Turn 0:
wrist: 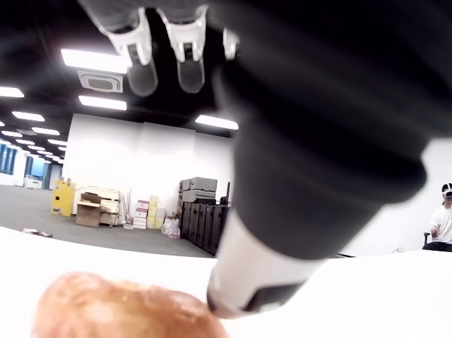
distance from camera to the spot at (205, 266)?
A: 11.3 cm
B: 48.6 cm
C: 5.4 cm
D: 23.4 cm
B
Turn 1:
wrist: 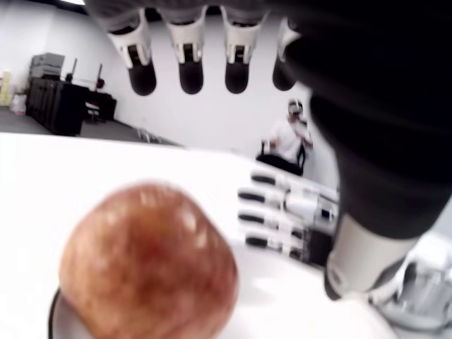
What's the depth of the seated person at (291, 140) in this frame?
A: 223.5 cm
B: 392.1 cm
B
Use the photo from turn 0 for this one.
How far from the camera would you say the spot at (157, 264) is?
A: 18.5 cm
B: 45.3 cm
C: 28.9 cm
B
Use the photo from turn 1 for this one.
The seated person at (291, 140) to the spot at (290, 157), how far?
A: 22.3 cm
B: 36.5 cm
A
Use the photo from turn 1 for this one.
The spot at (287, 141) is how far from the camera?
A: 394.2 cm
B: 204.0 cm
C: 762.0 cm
A
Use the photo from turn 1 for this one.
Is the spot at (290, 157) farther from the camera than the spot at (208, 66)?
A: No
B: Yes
A
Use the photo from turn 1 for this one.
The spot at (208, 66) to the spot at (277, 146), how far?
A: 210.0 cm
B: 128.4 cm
A
